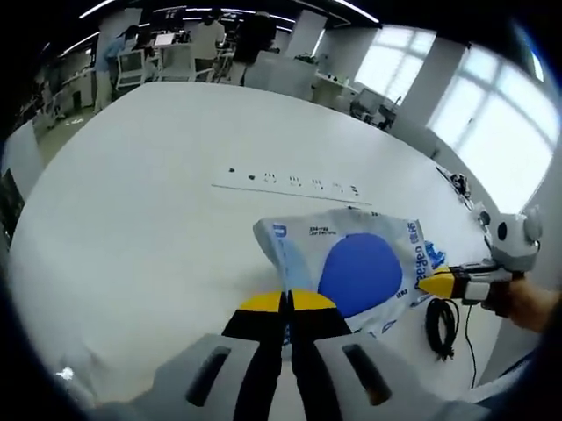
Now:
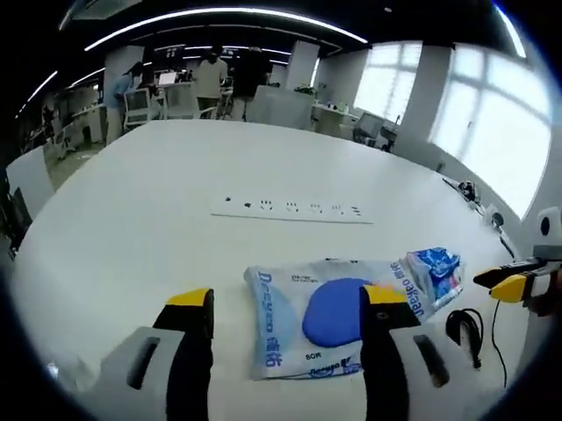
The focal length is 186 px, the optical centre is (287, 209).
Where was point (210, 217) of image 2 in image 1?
[214, 190]
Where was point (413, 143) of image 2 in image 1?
[411, 126]
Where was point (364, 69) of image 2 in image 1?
[371, 47]
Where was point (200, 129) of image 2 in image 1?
[200, 94]
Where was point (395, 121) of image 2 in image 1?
[395, 101]
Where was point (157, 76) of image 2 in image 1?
[154, 37]
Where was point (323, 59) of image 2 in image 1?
[328, 30]
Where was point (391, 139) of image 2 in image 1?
[389, 118]
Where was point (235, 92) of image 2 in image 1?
[236, 57]
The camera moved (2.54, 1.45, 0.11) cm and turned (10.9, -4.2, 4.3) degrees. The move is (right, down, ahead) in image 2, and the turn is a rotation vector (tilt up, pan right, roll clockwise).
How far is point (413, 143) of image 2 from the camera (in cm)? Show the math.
Same point in image 1: (411, 126)
Lens distortion: too large to triangulate
Depth by eye ≈ 112.8 cm
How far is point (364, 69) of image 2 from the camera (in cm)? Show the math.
Same point in image 1: (371, 47)
Lens distortion: too large to triangulate
Depth by eye ≈ 312.9 cm
